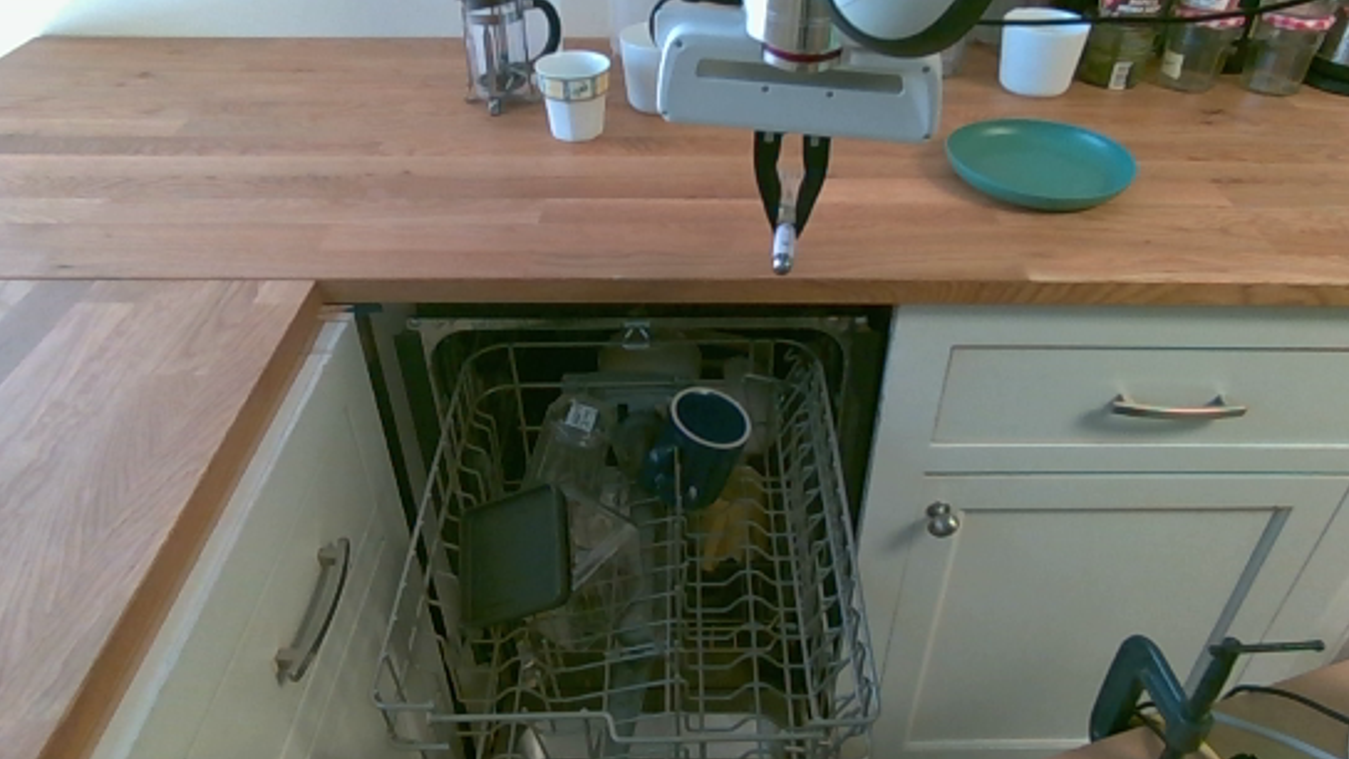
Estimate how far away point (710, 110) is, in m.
0.699
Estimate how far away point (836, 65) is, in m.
0.658
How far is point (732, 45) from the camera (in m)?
0.660
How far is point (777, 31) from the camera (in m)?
0.622
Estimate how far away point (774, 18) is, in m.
0.617
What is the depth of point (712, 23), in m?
0.661
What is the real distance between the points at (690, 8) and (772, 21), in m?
0.071
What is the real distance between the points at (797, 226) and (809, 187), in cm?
3.9
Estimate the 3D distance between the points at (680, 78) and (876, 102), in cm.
13.7
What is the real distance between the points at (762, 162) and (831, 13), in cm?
22.7
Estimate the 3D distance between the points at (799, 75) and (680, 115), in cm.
9.1
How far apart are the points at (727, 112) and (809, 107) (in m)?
0.058
